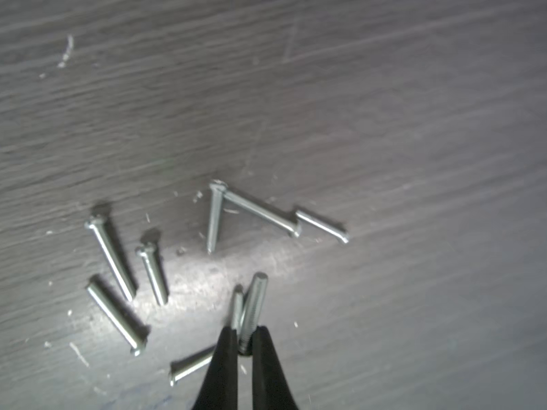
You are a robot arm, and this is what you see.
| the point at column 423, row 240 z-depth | 15.1 centimetres. |
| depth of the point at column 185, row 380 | 13.3 centimetres. |
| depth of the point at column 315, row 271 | 13.6 centimetres. |
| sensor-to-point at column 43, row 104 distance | 8.3 centimetres. |
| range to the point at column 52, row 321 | 10.4 centimetres. |
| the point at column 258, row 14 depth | 9.6 centimetres. |
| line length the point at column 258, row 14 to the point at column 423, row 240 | 14.7 centimetres. |
